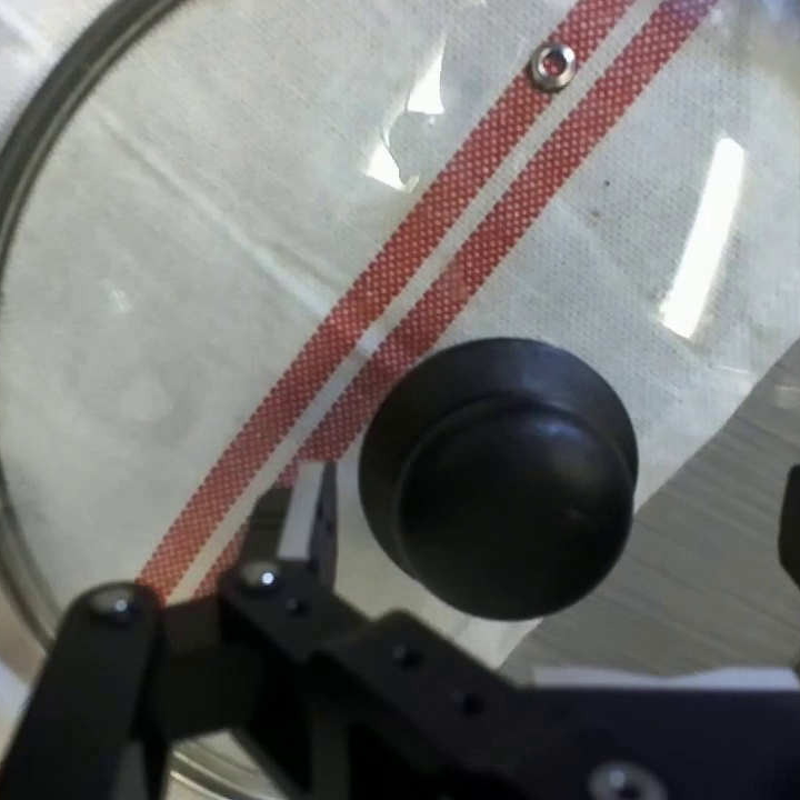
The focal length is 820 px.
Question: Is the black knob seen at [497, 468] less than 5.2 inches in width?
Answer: Yep

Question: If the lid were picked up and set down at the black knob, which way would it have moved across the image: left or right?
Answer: Right

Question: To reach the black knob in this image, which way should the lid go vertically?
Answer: Down

